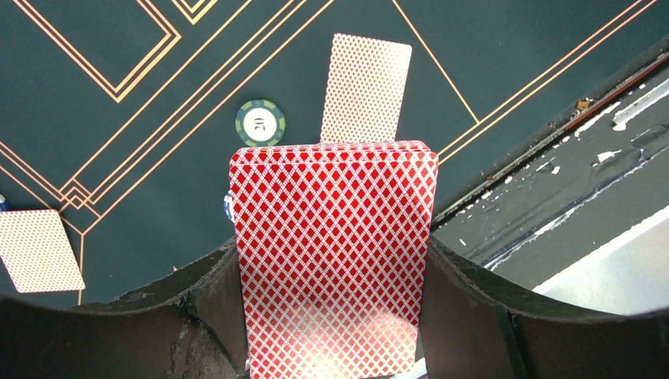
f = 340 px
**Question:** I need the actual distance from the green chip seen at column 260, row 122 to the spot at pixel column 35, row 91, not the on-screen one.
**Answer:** It's about 0.186m.

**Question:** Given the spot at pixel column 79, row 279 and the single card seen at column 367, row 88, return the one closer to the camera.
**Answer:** The single card seen at column 367, row 88 is closer.

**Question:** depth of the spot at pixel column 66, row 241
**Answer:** It's roughly 0.315m from the lens.

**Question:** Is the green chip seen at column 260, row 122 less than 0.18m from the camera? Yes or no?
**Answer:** No.

